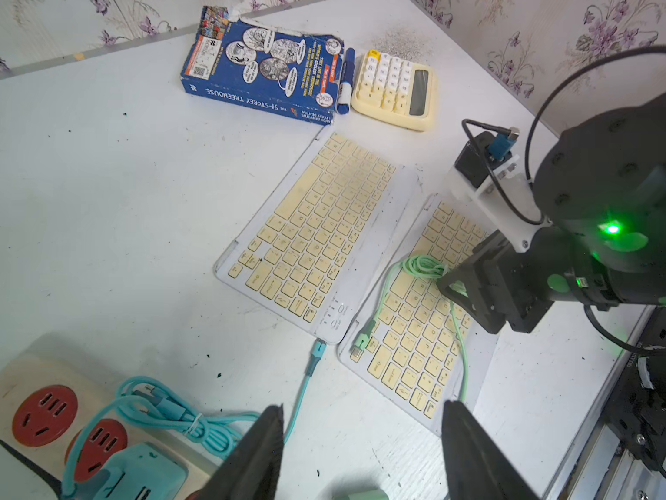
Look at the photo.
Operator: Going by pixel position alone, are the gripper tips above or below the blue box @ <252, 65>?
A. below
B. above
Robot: A.
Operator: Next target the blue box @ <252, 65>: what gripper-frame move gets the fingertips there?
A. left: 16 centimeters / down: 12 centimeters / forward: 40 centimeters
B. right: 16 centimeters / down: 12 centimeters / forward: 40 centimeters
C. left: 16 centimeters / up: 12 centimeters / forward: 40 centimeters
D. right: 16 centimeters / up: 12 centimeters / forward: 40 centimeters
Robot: C.
